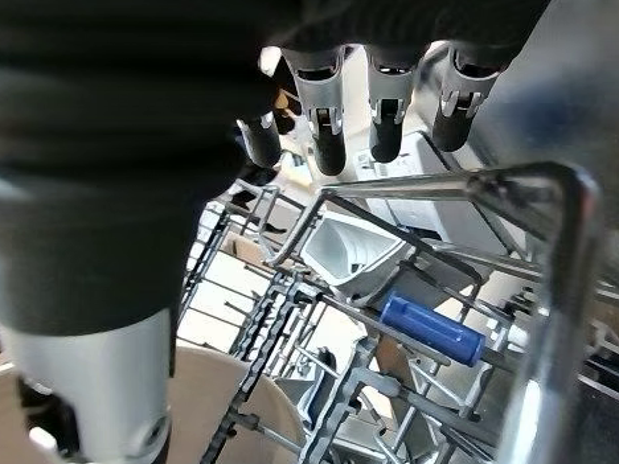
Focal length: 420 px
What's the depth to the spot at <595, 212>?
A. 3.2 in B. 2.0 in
A
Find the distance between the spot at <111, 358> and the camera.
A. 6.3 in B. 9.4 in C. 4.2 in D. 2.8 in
D
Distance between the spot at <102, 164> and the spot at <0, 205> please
0.5 in.
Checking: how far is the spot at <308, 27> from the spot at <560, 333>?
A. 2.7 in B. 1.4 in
A
